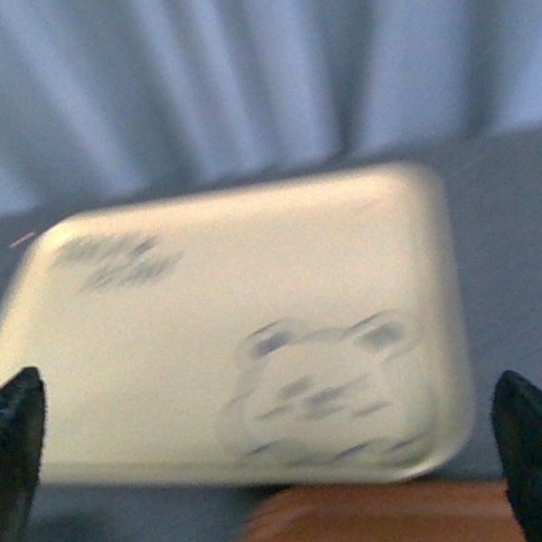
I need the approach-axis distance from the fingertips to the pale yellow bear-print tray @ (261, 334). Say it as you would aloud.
Two hundred thirty-six millimetres.
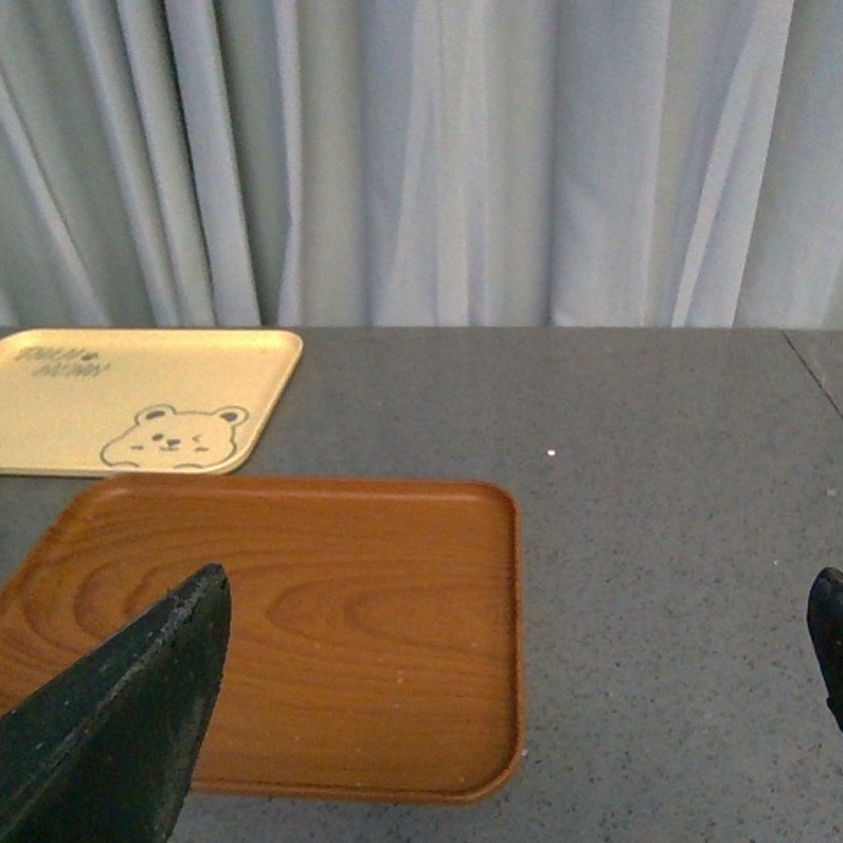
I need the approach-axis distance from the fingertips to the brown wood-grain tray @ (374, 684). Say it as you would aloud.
One hundred seventy-three millimetres.
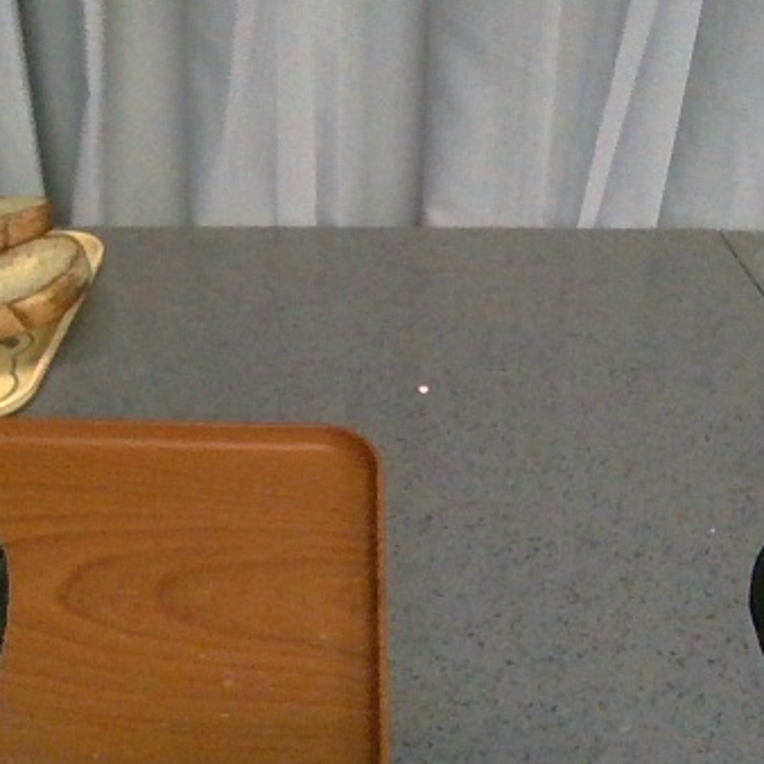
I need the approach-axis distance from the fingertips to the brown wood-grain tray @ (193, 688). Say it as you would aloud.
One hundred seventy-two millimetres.
